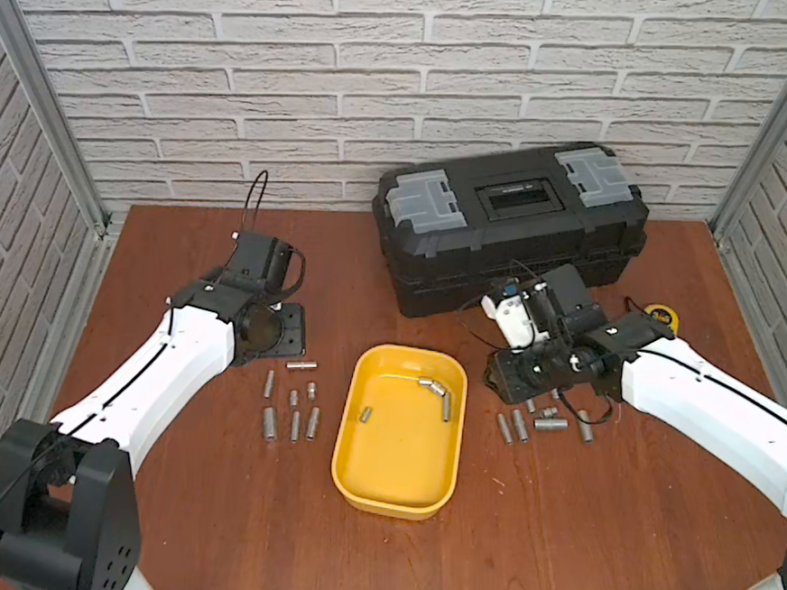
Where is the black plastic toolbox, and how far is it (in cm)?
(452, 234), 97.4 cm
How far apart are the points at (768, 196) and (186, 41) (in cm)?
100.9
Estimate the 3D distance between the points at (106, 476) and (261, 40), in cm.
74.5
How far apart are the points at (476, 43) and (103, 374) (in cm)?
77.4
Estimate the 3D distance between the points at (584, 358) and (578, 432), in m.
0.38
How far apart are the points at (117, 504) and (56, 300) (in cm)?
79.1
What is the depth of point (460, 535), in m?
0.87
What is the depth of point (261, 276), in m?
0.70
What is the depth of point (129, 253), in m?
1.18
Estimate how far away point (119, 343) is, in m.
1.07
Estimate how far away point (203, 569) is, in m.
0.84
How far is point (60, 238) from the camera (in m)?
1.15
